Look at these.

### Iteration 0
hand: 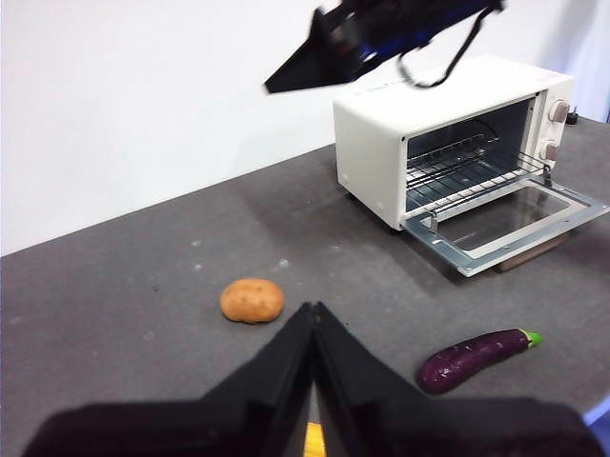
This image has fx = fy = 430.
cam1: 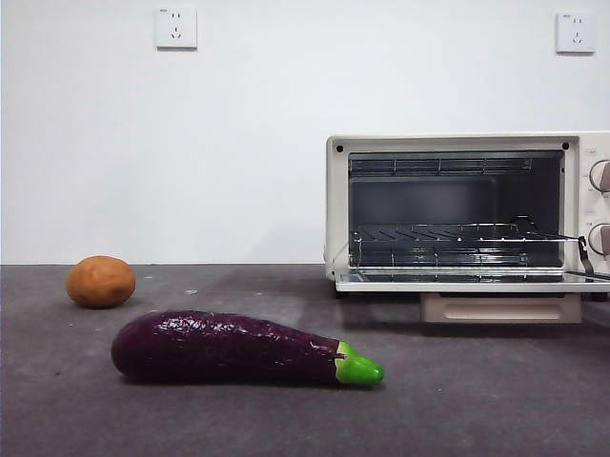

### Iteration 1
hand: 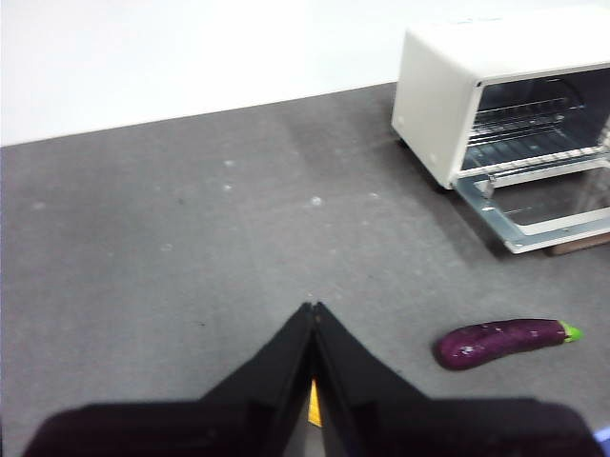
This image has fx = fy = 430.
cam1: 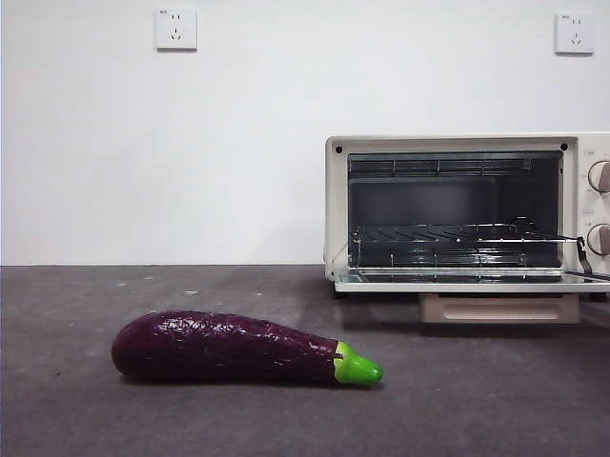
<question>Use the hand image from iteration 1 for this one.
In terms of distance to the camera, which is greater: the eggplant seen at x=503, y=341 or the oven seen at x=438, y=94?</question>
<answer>Farther: the oven</answer>
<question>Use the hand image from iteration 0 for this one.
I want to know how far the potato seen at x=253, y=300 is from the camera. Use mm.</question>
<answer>The potato seen at x=253, y=300 sits about 598 millimetres away.</answer>
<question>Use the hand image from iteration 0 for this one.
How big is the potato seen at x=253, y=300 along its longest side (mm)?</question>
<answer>I'd put the potato seen at x=253, y=300 at 93 millimetres.</answer>
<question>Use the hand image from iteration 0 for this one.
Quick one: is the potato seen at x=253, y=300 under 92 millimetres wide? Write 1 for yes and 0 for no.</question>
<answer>1</answer>
